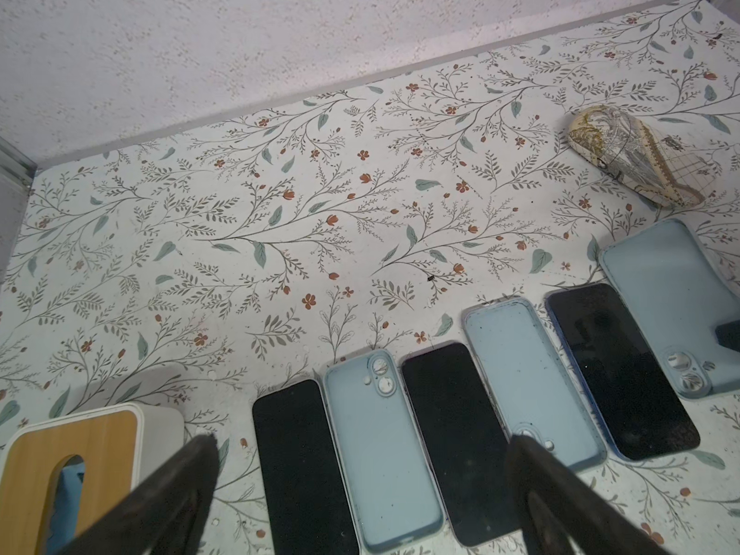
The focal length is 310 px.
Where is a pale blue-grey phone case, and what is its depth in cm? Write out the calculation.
Position in the image: (392, 492)
Endpoints: (341, 464), (418, 438)
Size in pixels = √((418 − 341)² + (464 − 438)²) = 81 px
Actual size ≈ 7.3 cm
Depth = focal length × actual size ÷ size in pixels = 310 × 7.3 ÷ 81 = 27.9 cm
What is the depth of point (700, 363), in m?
0.29
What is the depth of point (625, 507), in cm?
25.3
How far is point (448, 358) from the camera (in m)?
0.31
